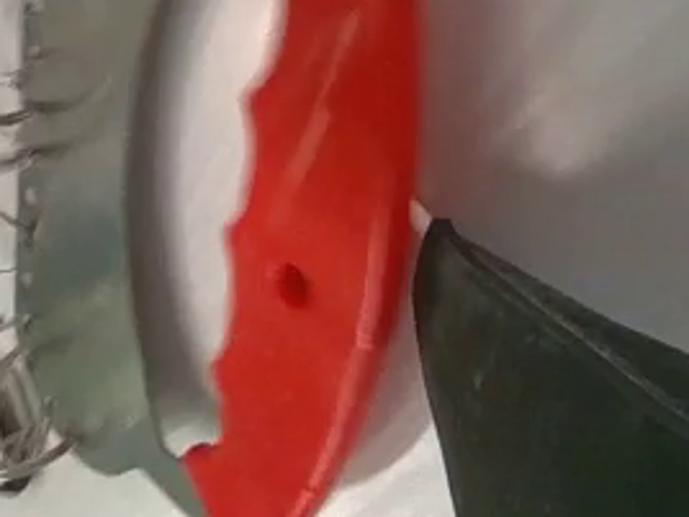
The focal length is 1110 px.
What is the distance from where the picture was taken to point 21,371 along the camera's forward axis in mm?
230

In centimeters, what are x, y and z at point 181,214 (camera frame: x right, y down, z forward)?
(-2.8, -0.7, 18.8)

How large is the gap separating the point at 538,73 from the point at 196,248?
2.77 inches

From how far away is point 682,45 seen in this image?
132 millimetres

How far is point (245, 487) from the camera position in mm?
175

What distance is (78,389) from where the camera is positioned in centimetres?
21.5

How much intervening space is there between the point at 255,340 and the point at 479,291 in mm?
42

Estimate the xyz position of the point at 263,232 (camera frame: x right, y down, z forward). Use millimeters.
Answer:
(-11, -4, 154)

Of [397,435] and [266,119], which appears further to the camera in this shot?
[397,435]

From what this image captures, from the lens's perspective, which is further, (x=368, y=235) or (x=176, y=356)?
(x=176, y=356)

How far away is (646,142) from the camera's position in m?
0.14

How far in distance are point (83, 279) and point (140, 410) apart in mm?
27

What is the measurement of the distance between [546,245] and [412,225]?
0.02 meters

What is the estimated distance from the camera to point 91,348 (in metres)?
0.21

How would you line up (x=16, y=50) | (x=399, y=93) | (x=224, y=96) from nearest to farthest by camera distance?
1. (x=399, y=93)
2. (x=224, y=96)
3. (x=16, y=50)

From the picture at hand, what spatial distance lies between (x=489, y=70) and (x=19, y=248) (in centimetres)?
10.5

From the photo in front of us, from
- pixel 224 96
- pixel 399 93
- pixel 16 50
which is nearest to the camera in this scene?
pixel 399 93

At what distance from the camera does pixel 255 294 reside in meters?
0.16

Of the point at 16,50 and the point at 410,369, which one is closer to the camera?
the point at 410,369

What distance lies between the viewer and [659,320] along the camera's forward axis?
5.80 inches

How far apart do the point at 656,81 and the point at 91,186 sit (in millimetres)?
98

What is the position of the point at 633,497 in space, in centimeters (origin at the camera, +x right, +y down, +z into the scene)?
(2.2, 1.9, 9.8)

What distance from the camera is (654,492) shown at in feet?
0.31
